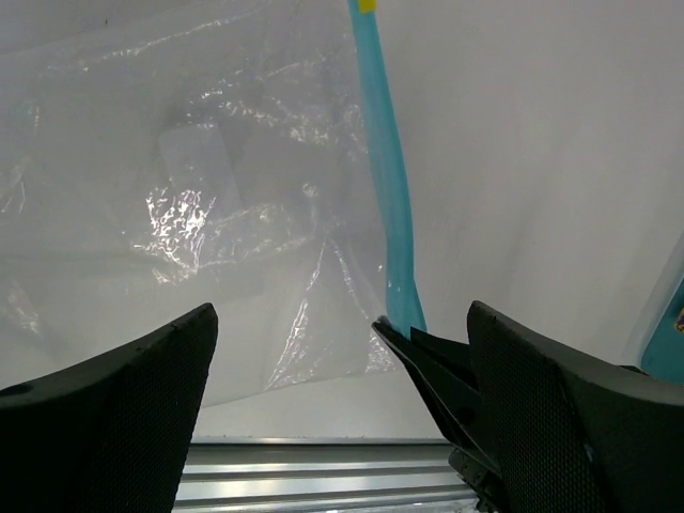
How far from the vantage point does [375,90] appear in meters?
0.318

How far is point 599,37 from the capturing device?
378 mm

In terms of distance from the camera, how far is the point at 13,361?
11.42 inches

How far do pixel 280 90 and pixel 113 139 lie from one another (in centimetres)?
11.5

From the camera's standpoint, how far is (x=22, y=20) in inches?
9.24

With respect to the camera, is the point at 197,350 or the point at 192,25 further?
the point at 192,25

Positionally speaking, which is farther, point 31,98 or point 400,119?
point 400,119

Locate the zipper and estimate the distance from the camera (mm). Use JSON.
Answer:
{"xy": [387, 192], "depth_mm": 349}

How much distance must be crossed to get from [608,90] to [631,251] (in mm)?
198

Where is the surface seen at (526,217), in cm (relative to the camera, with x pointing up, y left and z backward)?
(4.2, -18.0, -41.4)

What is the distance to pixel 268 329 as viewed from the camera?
1.161 ft

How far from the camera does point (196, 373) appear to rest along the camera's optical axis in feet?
0.413

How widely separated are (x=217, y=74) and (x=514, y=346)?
25.9cm

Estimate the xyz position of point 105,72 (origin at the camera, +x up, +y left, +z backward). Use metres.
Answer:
(0.116, 0.148, -0.255)

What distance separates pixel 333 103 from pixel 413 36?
0.080m

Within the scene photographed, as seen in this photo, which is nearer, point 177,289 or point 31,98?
point 31,98

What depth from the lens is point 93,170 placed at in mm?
269

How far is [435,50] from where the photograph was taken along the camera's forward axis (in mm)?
325
